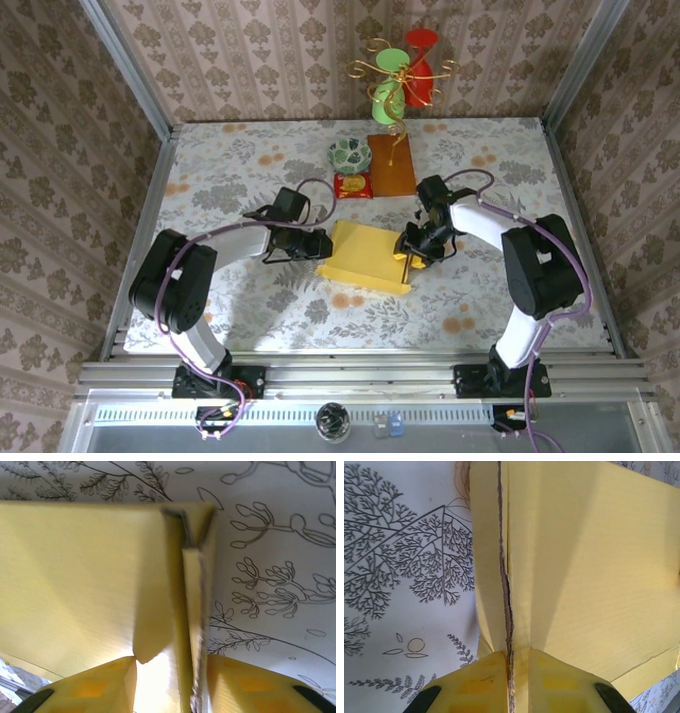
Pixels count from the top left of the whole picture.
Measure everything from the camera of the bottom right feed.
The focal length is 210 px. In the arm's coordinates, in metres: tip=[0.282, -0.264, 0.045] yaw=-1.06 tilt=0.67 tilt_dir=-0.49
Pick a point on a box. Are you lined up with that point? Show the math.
Box: at (585, 566)
Where the gripper would land if lowered straight down: (517, 662)
Offset right in the picture ≈ 0.039 m
Offset up in the picture ≈ 0.043 m
Picture right, in the arm's axes = (cos(yaw), sin(yaw)) = (cos(-1.06), sin(-1.06)) = (0.489, -0.872)
Picture up, in the arm's axes = (-sin(yaw), cos(yaw)) = (0.872, 0.489)
Move = offset right × picture right + offset up × picture up = 0.039 × (0.489, -0.872) + 0.043 × (0.872, 0.489) = (0.057, -0.013) m
New position = tip + move = (0.282, -0.264) + (0.057, -0.013) = (0.339, -0.277) m
Distance to move = √(0.057² + (-0.013)²) = 0.058 m
Lined up (within 0.02 m)? 0.058 ≥ 0.02, so no
